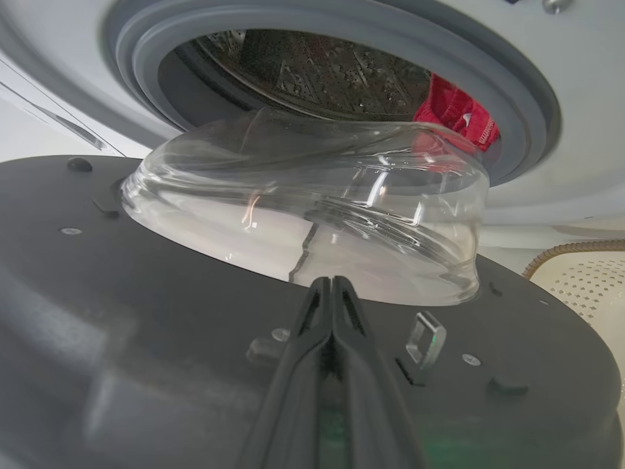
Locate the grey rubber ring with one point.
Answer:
(511,85)

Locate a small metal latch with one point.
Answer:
[426,336]

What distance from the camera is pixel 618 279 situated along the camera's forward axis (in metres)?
0.37

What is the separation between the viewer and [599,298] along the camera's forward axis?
15.12 inches

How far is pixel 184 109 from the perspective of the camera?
0.26 m

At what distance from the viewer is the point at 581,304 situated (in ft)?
1.27
